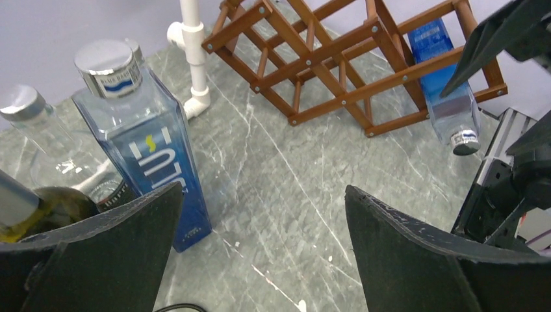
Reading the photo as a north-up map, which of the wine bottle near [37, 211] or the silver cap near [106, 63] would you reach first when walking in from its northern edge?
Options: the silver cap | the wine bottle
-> the silver cap
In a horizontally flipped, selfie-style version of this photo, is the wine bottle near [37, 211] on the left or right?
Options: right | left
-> right
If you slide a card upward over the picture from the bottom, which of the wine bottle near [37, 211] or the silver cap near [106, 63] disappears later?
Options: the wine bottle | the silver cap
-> the silver cap
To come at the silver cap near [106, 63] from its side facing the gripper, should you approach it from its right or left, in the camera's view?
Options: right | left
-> right
